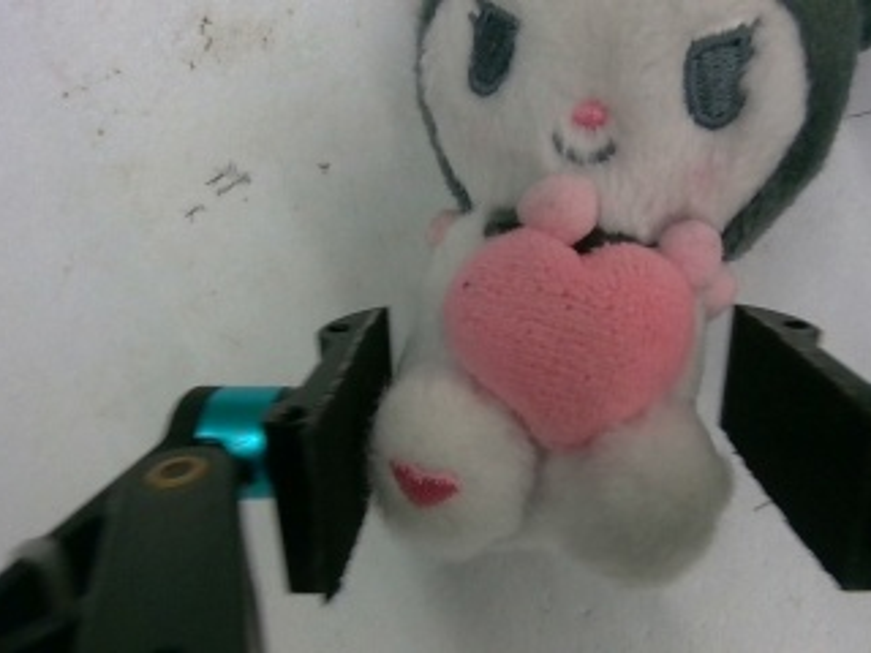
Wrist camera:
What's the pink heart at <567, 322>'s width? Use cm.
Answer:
2.6cm
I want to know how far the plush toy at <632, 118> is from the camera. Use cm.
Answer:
7.2cm
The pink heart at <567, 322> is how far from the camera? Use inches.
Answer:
2.6in
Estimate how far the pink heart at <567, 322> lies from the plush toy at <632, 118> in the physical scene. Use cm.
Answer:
2.8cm
